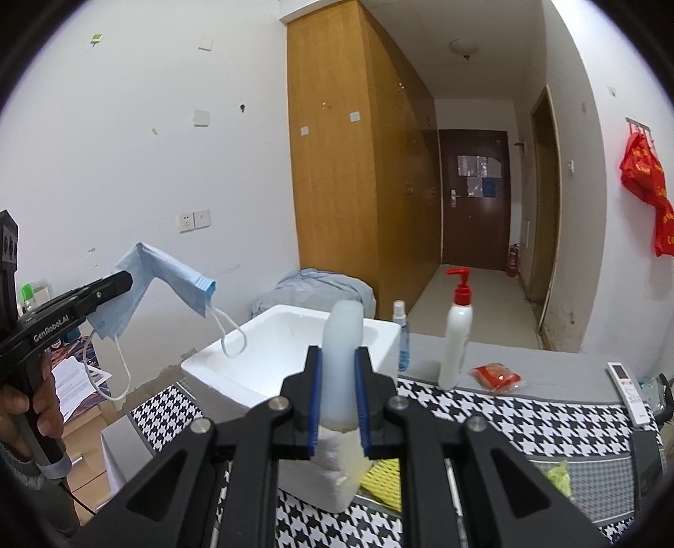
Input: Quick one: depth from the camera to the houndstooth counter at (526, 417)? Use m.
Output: 0.279 m
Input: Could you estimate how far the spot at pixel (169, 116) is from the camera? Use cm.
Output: 80.1 cm
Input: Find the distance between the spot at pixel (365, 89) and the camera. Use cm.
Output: 115.9 cm
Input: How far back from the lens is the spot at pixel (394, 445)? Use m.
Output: 0.062 m
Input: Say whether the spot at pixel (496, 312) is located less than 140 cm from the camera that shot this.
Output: no
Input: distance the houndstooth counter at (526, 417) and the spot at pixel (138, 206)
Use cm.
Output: 135.7 cm
